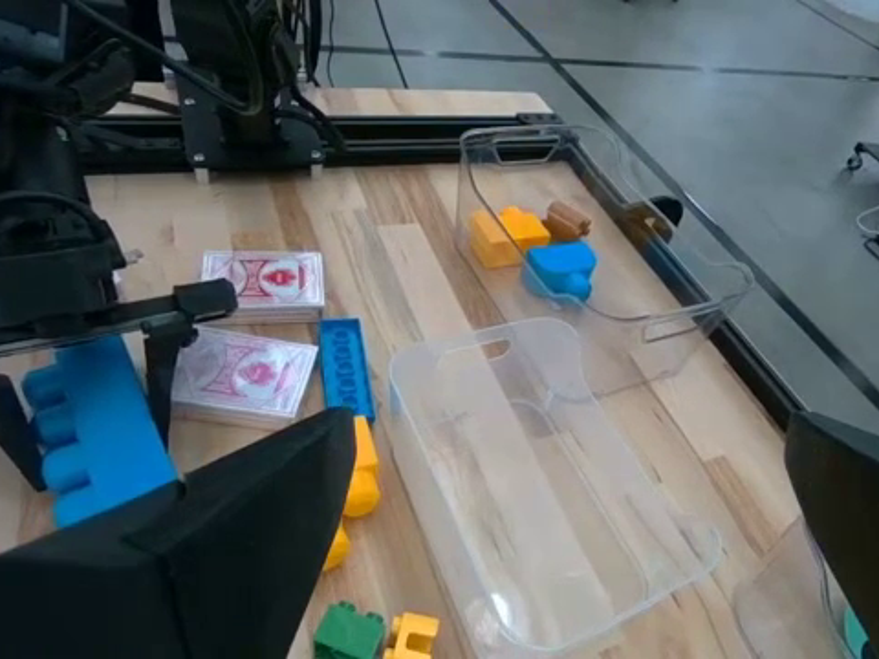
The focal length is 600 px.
In the gripper's forward direction, the gap from the tips to the red-and-white card pack located at (244, 374) measures 279 mm.
Relative to the jaws, the side-to-side position of the small blue toy located at (341, 337) is 147 mm left.
The blue brick located at (105, 460) has a depth from the camera of 336 mm.
Measured against the claw, the blue brick located at (105, 460) lies left.
The camera sees the small blue toy located at (341, 337) at a depth of 460 mm.
